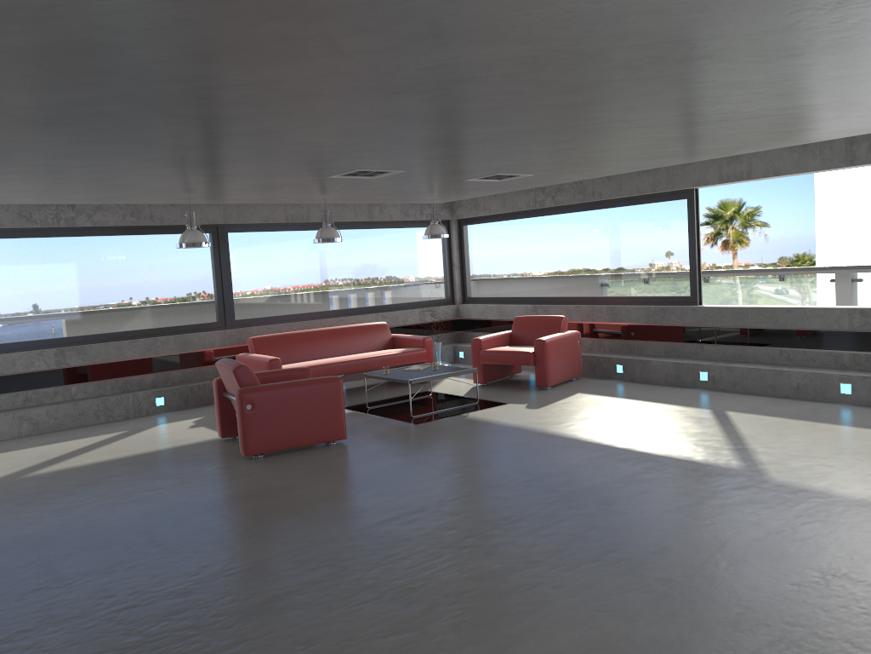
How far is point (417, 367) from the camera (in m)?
9.441
